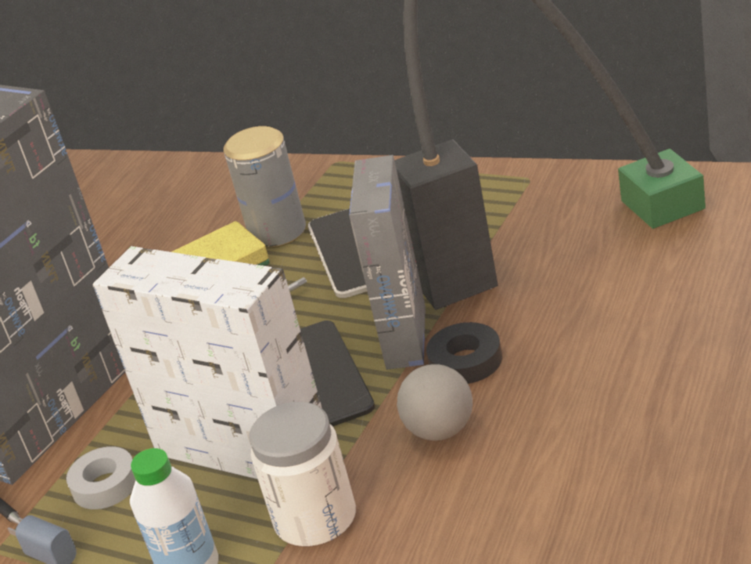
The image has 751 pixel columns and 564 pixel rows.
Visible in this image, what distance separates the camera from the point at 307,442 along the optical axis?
1.105 metres

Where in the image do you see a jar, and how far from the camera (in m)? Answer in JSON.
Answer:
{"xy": [302, 473], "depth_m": 1.108}

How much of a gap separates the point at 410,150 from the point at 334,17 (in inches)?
33.11

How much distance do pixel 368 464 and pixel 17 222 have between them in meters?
0.382

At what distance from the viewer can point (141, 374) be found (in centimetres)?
122.9

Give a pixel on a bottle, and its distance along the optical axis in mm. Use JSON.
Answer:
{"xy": [169, 512], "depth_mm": 1104}

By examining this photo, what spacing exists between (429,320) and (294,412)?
281 mm

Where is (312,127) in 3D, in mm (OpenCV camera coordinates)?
(-154, -377, 3395)

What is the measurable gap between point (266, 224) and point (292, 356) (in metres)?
0.375

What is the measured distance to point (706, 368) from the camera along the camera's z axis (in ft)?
4.093

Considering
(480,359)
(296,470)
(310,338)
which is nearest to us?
(296,470)

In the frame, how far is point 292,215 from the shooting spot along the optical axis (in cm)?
153.3

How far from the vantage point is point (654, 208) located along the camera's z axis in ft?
4.670

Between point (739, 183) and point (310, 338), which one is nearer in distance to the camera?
point (310, 338)

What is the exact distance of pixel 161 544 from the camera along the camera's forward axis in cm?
112.2

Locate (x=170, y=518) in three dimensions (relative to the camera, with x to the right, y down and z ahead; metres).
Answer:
(-0.163, 0.188, 1.107)

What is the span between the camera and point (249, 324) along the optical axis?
43.94 inches

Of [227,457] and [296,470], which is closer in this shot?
[296,470]

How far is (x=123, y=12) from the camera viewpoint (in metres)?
4.232
